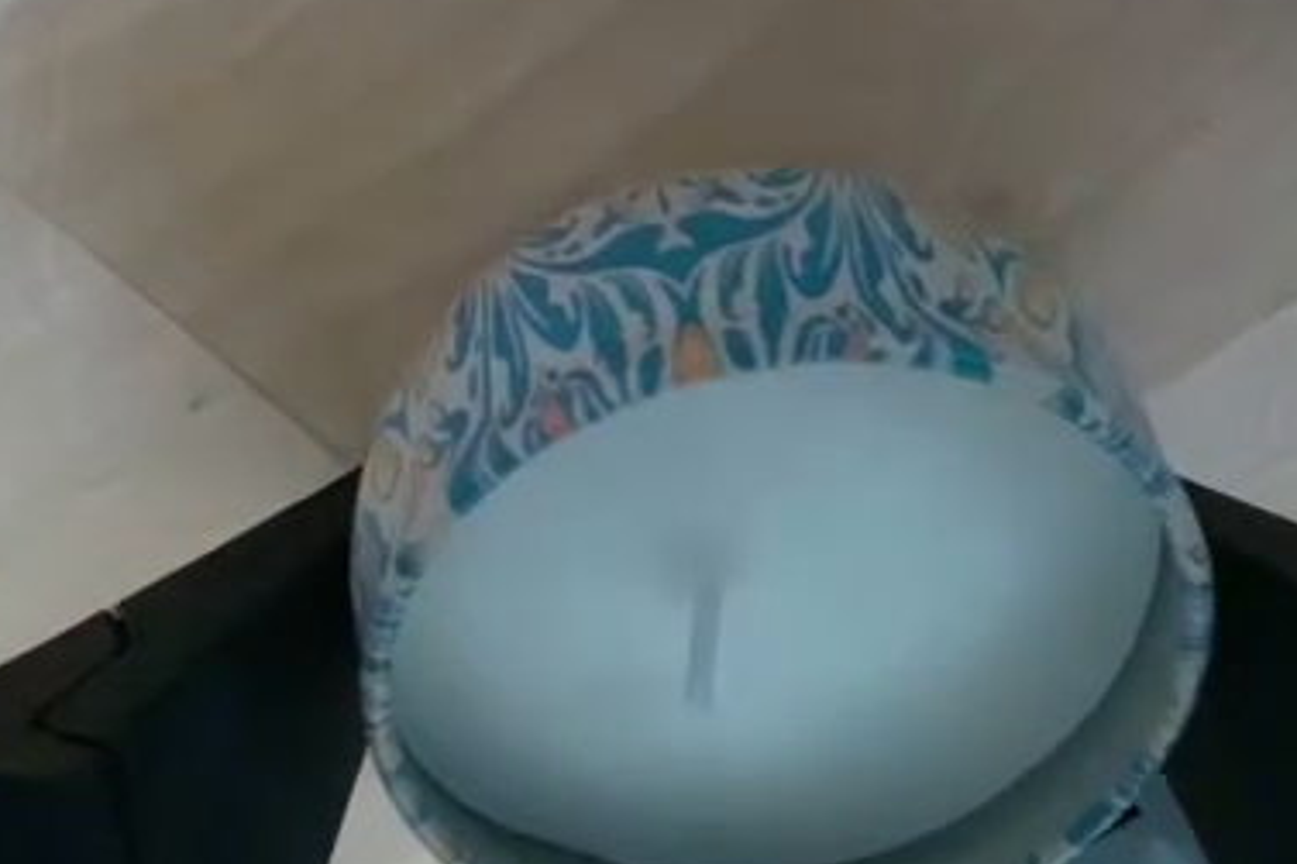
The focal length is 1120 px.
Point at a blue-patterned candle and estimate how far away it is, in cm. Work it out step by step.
Location: (789, 597)
Endpoints: (359, 538), (1198, 538)
Size in the image = 1198 - 359 = 839 px
True size ≈ 5.9 cm
Depth = focal length * true size / size in the image = 1120 * 5.9 / 839 = 7.9 cm
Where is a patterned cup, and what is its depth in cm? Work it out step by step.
Location: (710, 277)
Endpoints: (355, 542), (1198, 536)
Size in the image = sqrt((1198 - 355)^2 + (542 - 536)^2) = 843 px
True size ≈ 5.9 cm
Depth = focal length * true size / size in the image = 1120 * 5.9 / 843 = 7.8 cm
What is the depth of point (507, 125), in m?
0.09
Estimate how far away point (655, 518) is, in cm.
7.8
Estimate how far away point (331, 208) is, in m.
0.09
